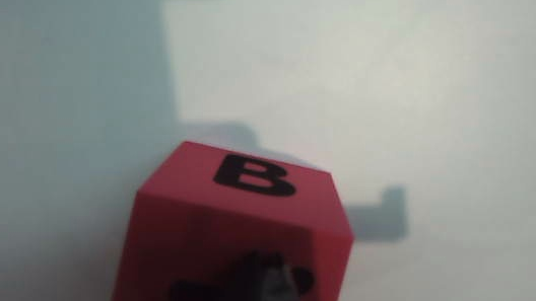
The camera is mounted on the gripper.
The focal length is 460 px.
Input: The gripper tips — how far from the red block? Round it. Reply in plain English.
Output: The distance from the fingertips to the red block is 0.02 metres.
